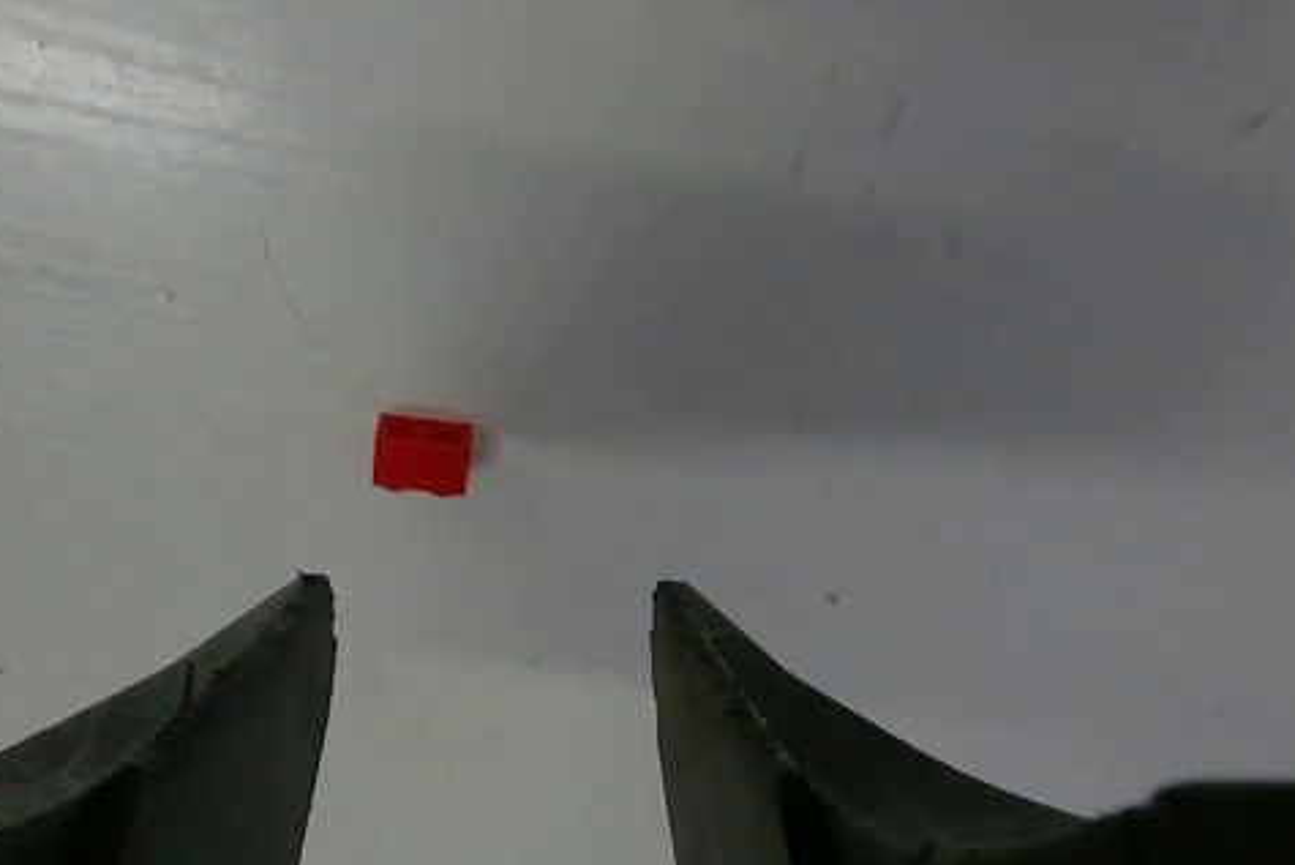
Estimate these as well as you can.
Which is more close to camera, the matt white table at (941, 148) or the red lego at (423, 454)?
The nearer to the camera, of the matt white table at (941, 148) and the red lego at (423, 454), is the matt white table.
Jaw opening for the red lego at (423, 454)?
The true width of the red lego at (423, 454) is 1.7 centimetres.
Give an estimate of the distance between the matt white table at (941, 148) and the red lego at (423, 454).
As the crow flies, the matt white table at (941, 148) to the red lego at (423, 454) is 9.0 centimetres.
